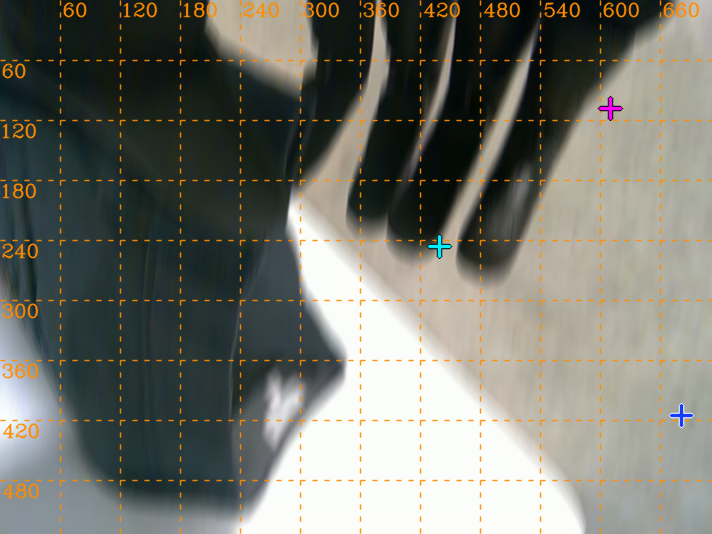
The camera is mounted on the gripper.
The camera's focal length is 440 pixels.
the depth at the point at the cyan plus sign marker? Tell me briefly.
About 68.7 cm from the camera.
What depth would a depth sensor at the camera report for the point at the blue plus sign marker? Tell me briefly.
Maybe 60.9 cm.
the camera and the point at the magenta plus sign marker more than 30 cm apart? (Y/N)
Y
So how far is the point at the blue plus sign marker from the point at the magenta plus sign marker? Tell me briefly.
Looks like 44.0 cm.
